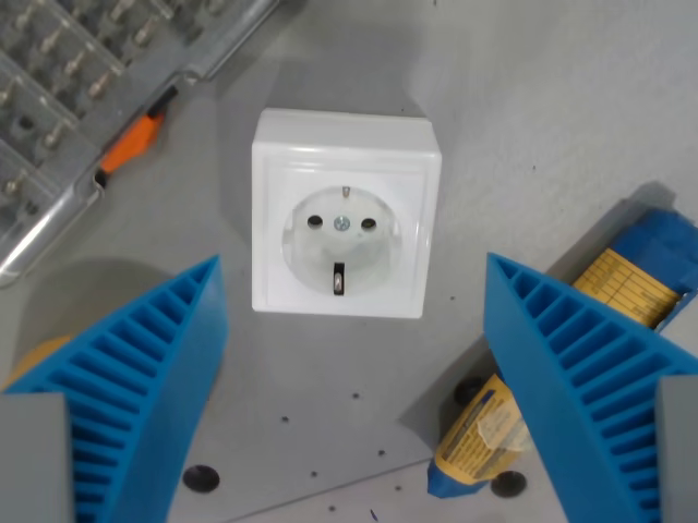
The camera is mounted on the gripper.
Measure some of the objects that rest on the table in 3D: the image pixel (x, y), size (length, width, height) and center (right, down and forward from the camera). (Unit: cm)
white power socket: [344, 205]; [6.0, 5.9, 5.0]; [-0.3, -2.0, 23.8] cm

